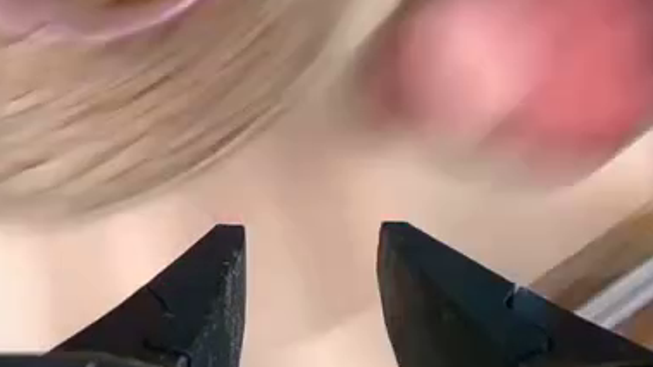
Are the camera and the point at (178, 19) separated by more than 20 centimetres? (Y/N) Y
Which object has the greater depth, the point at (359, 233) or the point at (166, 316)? The point at (359, 233)
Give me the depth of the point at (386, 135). 34.7 centimetres
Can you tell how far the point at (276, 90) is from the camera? 32.5 centimetres
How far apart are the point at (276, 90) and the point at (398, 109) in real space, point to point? 7.7 centimetres
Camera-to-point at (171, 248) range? 31.1 centimetres
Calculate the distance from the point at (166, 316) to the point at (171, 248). 25.5 centimetres
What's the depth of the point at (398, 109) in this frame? 34.8 centimetres
